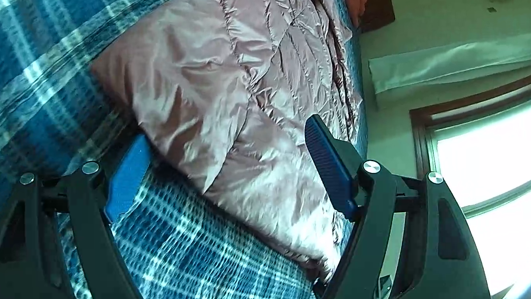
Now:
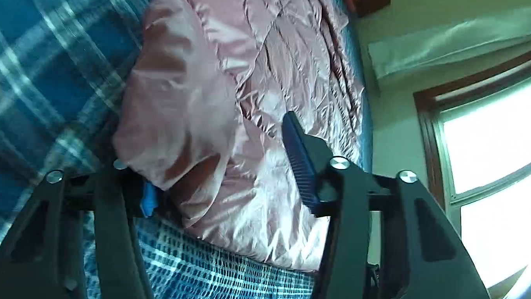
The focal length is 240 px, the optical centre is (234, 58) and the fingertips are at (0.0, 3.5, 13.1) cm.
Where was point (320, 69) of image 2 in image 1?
[323, 77]
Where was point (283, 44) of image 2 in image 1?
[293, 50]
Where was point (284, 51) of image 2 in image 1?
[294, 56]
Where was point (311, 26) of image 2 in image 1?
[319, 36]
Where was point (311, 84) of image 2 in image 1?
[315, 89]
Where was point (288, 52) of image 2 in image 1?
[297, 57]
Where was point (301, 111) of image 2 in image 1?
[305, 111]
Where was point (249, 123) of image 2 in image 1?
[263, 114]
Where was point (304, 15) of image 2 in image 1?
[313, 26]
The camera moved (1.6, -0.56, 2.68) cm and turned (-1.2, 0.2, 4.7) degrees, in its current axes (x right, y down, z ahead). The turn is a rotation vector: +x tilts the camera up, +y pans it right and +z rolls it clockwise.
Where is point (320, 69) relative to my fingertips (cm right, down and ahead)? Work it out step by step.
In image 1: (323, 77)
Lens distortion: small
Corrected for the turn = (323, 77) rotated by (1.2, -0.2, -4.7) degrees = (323, 65)
Shift in y = 65 − 69 = -4 px, too small to triangulate
Depth ≈ 31.7 cm
Right of the camera ≈ 11.8 cm
Down from the camera ≈ 1.5 cm
Offset = (right, down, depth) − fingertips = (11.8, 1.5, 31.7) − (0.0, 3.5, 13.1) = (11.8, -2.0, 18.6) cm
Is that point where the fingertips would close? no
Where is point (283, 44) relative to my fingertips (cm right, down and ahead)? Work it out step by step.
In image 1: (293, 50)
Lens distortion: small
Corrected for the turn = (293, 50) rotated by (1.2, -0.2, -4.7) degrees = (291, 40)
Shift in x = 291 − 283 = 8 px, too small to triangulate
Depth ≈ 22.4 cm
Right of the camera = (x − centre x) × depth ÷ focal length = (283 − 234) × 22.4 ÷ 240 = 4.6 cm
Down from the camera = (y − centre y) × depth ÷ focal length = (44 − 58) × 22.4 ÷ 240 = -1.3 cm
Offset = (right, down, depth) − fingertips = (4.6, -1.3, 22.4) − (0.0, 3.5, 13.1) = (4.6, -4.8, 9.3) cm
Is that point where the fingertips would close? no
